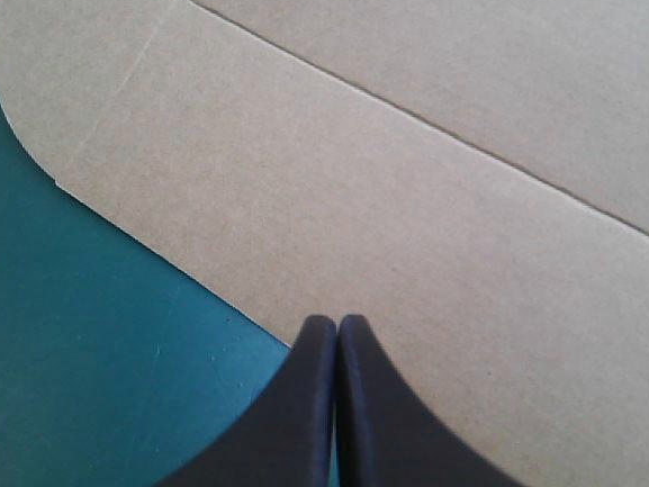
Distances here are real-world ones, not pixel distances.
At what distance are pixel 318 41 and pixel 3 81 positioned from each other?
14.9cm

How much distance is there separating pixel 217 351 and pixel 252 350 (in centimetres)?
1.3

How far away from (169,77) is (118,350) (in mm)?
124

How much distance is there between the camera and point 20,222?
236 millimetres

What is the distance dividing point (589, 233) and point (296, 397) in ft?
0.51

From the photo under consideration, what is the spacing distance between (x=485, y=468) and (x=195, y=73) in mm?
227

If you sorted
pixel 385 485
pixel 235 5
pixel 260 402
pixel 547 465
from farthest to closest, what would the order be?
pixel 235 5
pixel 547 465
pixel 260 402
pixel 385 485

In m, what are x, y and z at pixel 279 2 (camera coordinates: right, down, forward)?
(-0.022, -0.115, 0.261)

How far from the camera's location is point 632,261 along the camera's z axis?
196 millimetres

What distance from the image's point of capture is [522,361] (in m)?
0.20

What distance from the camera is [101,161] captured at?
0.795ft

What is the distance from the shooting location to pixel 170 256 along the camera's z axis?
226 millimetres

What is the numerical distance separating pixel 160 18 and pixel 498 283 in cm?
19.9

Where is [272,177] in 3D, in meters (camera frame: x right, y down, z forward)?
(-0.022, -0.028, 0.233)

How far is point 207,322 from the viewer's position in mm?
216

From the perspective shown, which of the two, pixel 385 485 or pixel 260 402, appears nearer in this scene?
pixel 385 485

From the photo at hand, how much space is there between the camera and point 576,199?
0.21m

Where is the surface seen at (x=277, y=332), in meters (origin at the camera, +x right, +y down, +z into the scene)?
(-0.018, 0.033, 0.212)

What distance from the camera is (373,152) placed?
0.767 feet

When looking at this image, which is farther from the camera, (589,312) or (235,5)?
(235,5)

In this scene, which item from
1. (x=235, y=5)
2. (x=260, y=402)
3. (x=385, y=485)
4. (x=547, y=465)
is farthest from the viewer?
(x=235, y=5)

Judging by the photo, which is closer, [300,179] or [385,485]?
[385,485]

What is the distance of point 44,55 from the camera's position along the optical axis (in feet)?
0.87
